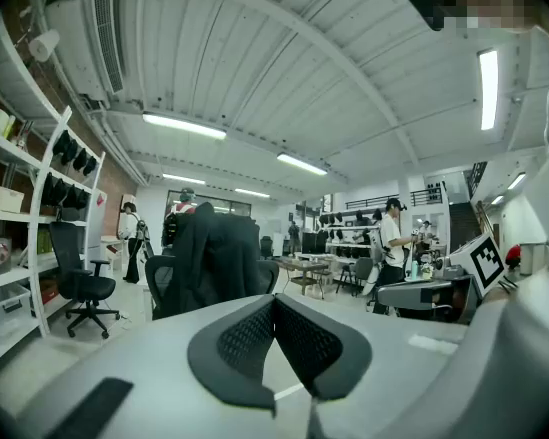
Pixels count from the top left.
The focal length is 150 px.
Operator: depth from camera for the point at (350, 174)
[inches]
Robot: 153.3 in.
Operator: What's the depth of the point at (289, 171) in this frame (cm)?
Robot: 417.3 cm.
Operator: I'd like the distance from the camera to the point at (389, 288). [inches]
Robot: 6.5 in.
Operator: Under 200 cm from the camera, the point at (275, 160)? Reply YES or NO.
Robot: NO.
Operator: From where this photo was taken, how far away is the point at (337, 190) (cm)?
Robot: 449.0 cm.
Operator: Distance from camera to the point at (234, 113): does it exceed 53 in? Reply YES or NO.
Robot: YES.
